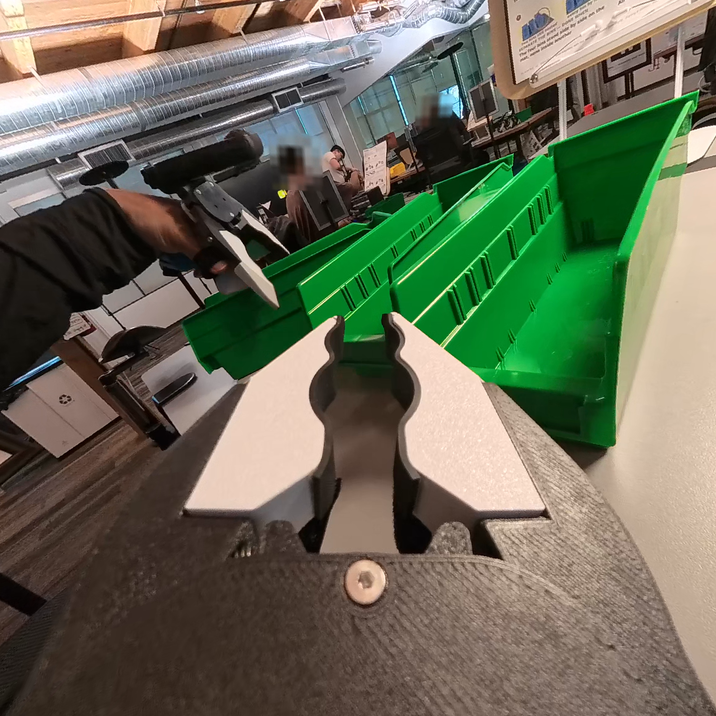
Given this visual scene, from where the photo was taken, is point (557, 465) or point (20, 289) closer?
point (557, 465)

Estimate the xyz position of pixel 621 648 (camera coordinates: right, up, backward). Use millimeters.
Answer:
(36, -40, -46)

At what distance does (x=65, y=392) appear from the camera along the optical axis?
3231 millimetres

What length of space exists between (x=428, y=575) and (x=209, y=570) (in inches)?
1.31

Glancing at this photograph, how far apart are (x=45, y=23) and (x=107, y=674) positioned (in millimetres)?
5363

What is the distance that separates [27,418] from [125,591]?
423.3 cm

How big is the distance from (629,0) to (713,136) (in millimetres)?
207

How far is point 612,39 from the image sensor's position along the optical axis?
0.429m

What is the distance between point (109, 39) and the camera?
3887 mm

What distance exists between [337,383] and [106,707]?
29.6cm

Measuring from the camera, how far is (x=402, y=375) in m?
0.102

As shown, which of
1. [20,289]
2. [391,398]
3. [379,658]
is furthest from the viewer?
[20,289]

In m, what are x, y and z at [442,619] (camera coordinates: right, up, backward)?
(0.012, -0.036, -0.048)

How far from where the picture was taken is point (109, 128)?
4.332 metres

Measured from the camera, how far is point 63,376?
3202mm

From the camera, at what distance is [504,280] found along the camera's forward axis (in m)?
0.250

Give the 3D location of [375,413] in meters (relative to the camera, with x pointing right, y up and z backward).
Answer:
(0.015, -0.044, -0.271)

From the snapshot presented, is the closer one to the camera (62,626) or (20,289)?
(62,626)

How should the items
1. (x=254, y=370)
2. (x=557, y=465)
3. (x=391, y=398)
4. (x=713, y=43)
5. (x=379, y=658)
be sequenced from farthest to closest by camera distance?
(x=713, y=43) → (x=254, y=370) → (x=391, y=398) → (x=557, y=465) → (x=379, y=658)

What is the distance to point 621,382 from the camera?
0.139 meters

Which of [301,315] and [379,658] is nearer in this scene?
[379,658]

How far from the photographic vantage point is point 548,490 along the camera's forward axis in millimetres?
68

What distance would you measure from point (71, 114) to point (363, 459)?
5.381 m
